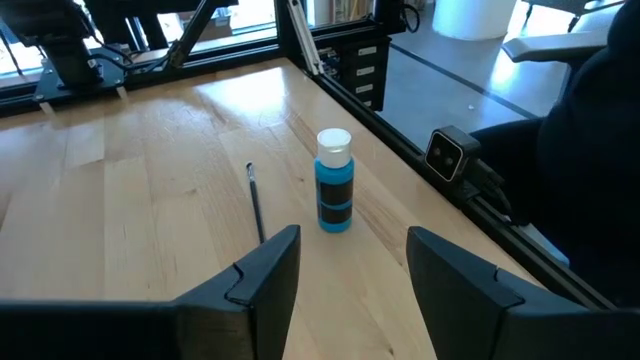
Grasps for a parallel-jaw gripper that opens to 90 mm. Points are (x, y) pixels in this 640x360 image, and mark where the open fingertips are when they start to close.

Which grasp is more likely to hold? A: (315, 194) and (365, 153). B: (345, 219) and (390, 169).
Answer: A

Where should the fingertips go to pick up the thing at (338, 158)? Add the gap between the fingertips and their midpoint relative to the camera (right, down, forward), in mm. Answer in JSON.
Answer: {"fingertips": [[302, 169], [366, 169]], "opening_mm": 54, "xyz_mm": [10, -12, 274]}

